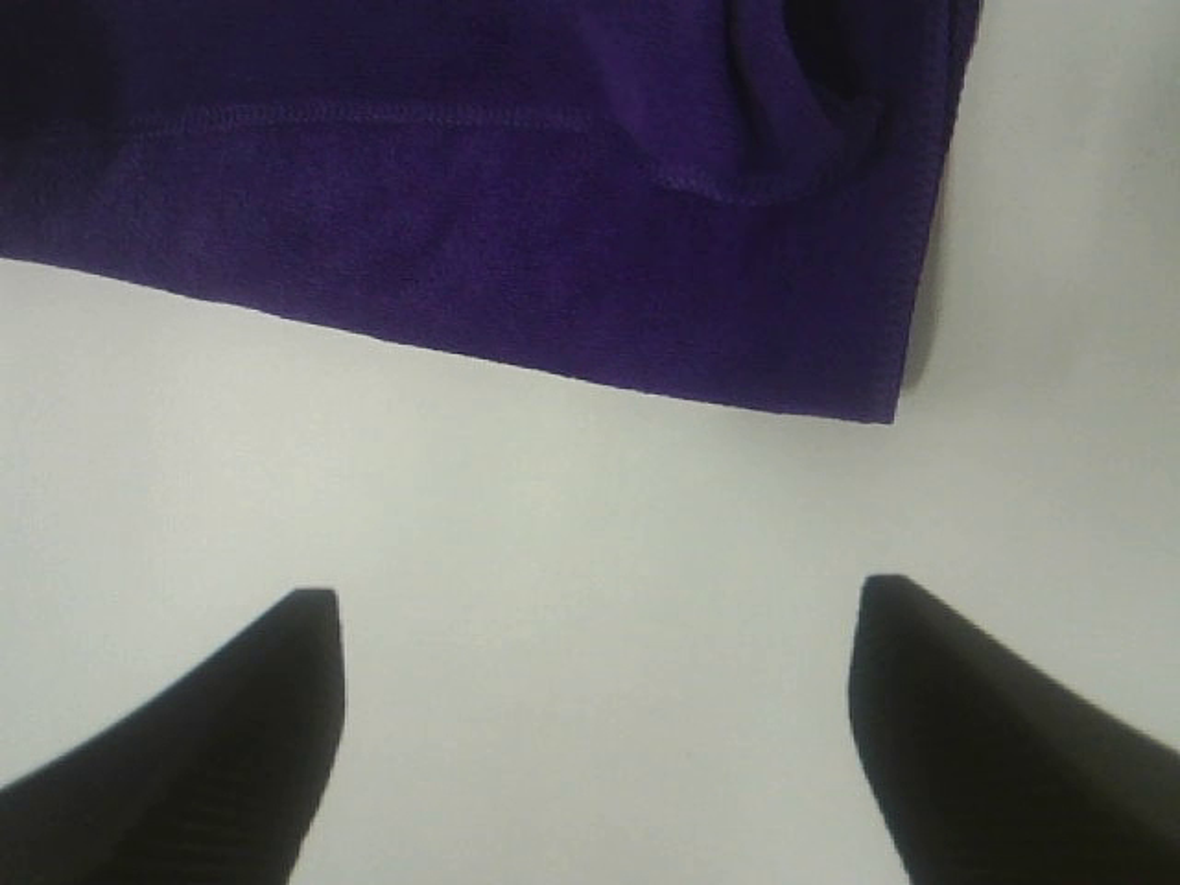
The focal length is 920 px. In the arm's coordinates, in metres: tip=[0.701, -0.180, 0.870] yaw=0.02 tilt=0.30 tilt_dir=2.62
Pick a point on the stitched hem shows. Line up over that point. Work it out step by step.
Stitched hem shows: pixel (463, 205)
Going straight down, the gripper lands at: (706, 431)
Error right in the picture ≈ -0.066 m
Error up in the picture ≈ 0.057 m
Picture right, in the arm's axes = (cos(yaw), sin(yaw)) = (cos(0.02), sin(0.02)) = (1.000, 0.020)
Picture up, in the arm's axes = (-sin(yaw), cos(yaw)) = (-0.020, 1.000)
Move = error right × picture right + error up × picture up = -0.066 × (1.000, 0.020) + 0.057 × (-0.020, 1.000) = (-0.067, 0.056) m
New position = tip + move = (0.701, -0.180) + (-0.067, 0.056) = (0.634, -0.124) m
Length of the move = √((-0.067)² + 0.056²) = 0.087 m
Lined up before the move (within 0.02 m)? 0.087 ≥ 0.02, so no
